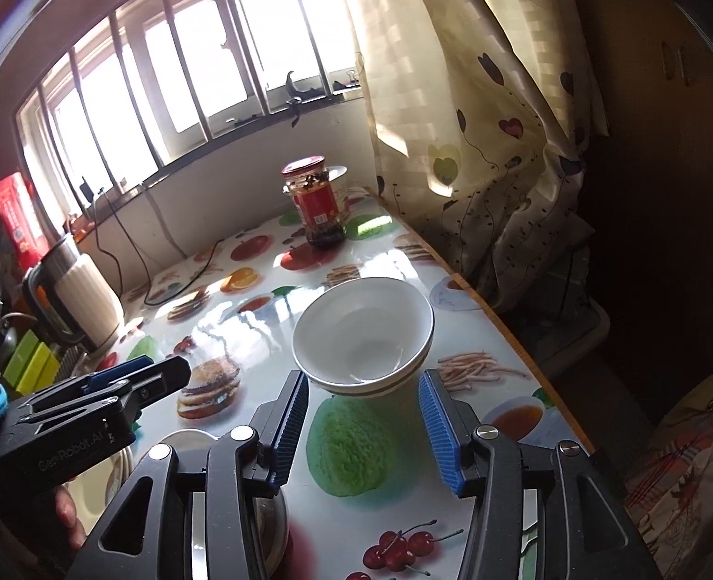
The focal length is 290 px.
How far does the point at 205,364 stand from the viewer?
0.31m

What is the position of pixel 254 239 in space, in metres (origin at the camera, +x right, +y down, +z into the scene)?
(-0.210, -0.105, 0.560)

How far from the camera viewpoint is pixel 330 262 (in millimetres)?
409

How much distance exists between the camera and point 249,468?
6.4 cm

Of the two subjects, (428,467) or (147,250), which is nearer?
(428,467)

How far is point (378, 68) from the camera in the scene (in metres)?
0.41

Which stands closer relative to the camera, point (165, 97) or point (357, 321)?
point (357, 321)

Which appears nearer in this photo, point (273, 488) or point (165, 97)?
point (273, 488)

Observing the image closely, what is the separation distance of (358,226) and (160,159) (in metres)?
0.50

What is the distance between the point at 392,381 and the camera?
17.7 cm

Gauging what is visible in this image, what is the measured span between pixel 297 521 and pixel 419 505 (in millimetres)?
90

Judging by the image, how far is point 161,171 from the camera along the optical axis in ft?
1.69

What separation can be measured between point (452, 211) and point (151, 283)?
0.69 metres

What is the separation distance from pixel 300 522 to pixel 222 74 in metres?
0.82

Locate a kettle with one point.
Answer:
(81, 302)

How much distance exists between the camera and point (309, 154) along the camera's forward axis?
58.7 cm

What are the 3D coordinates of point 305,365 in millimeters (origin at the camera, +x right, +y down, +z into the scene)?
(-38, 55, 203)

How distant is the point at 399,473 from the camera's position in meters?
0.17
